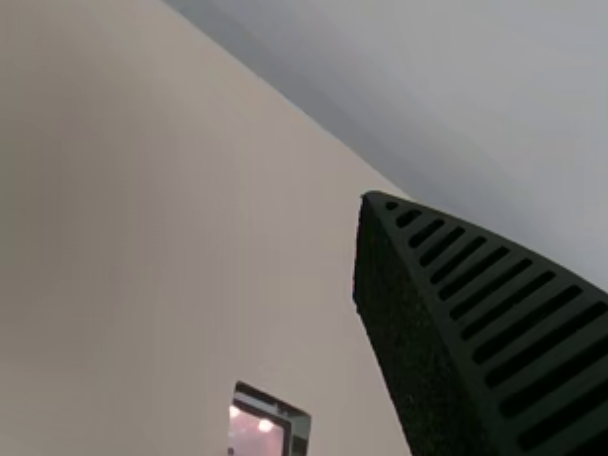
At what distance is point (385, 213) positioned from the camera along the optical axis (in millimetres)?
127

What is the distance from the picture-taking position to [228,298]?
43.0cm

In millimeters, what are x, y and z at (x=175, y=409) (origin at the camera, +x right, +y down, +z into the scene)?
(-65, 91, 383)

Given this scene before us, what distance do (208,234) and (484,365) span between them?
0.34 m

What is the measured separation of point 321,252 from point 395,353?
379 millimetres

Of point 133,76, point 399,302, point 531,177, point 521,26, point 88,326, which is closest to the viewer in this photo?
point 399,302

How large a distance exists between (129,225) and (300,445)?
0.16 meters

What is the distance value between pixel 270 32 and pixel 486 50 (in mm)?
139

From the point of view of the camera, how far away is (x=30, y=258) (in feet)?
1.12

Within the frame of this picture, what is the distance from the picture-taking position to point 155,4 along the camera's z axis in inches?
17.52

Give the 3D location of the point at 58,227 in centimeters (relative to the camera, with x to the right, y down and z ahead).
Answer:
(-11.7, 0.0, 35.7)

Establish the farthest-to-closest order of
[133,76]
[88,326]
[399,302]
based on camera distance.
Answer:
[133,76] → [88,326] → [399,302]

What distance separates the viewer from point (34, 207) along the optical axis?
350 millimetres

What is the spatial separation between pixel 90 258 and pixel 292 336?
14.2 centimetres

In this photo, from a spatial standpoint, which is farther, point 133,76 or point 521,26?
point 521,26

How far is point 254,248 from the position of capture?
455 millimetres

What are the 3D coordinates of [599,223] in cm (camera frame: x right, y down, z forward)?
(23.5, -0.4, 65.8)

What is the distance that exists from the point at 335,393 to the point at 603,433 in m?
0.40

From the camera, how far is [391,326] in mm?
122

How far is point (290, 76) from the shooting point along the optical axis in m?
0.54

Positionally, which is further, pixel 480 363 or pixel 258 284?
pixel 258 284

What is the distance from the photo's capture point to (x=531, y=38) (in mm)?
503
